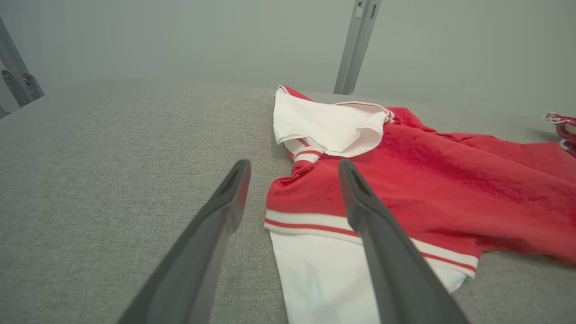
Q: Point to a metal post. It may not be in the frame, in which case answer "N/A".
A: column 357, row 44
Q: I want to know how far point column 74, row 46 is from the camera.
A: Somewhere near 55.0 centimetres.
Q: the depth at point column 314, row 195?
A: It's 17.2 centimetres away.
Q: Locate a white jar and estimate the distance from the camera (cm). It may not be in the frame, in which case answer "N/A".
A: N/A
